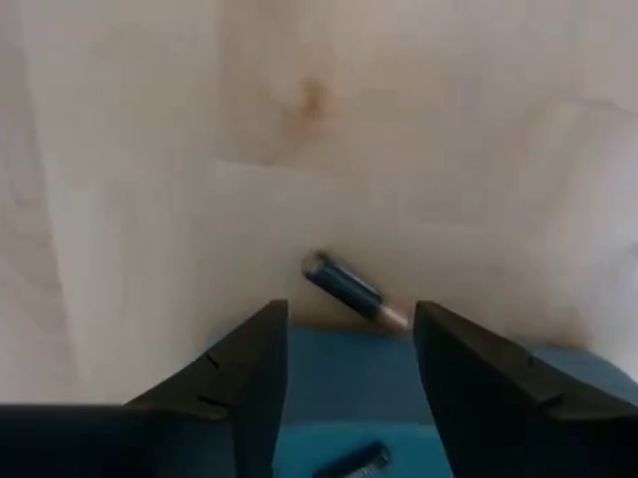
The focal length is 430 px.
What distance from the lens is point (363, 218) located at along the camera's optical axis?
143 mm

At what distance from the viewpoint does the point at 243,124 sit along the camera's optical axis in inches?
4.79

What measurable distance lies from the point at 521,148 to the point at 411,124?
37mm

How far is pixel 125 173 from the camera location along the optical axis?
127 millimetres

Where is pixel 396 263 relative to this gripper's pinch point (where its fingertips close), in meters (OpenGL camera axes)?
(0.018, 0.010, -0.045)

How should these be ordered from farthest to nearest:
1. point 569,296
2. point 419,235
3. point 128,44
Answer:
point 569,296, point 419,235, point 128,44

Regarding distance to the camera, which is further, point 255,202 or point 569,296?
point 569,296

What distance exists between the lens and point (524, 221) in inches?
5.85

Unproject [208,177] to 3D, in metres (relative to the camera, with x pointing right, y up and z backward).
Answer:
(-0.034, 0.019, -0.130)

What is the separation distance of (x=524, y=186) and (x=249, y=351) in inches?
4.32

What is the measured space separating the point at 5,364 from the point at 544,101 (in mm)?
212

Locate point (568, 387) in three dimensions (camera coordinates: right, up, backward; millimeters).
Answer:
(37, -22, -64)

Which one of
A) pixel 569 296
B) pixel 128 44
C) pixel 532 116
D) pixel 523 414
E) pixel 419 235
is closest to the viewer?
pixel 523 414

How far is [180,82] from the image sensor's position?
11.4 centimetres

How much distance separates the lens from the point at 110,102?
11.5 centimetres

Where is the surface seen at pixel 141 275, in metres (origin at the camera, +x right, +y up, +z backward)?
(-0.061, -0.013, -0.148)

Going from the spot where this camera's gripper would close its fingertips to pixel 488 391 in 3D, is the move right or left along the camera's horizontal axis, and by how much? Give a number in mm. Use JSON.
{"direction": "right", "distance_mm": 18}

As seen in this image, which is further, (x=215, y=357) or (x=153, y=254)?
(x=153, y=254)

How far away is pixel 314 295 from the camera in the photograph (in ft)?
0.520

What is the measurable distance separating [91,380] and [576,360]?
0.198 metres

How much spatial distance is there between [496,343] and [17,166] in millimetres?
134

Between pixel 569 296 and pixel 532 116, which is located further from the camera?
pixel 569 296

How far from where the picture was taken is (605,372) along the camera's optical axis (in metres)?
0.169

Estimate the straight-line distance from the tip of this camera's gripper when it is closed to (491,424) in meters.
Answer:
0.045

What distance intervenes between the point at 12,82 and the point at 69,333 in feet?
0.301

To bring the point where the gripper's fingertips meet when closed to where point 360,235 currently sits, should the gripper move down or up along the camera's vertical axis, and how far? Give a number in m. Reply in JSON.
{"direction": "up", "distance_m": 0.020}

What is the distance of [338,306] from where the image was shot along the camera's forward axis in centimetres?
16.2
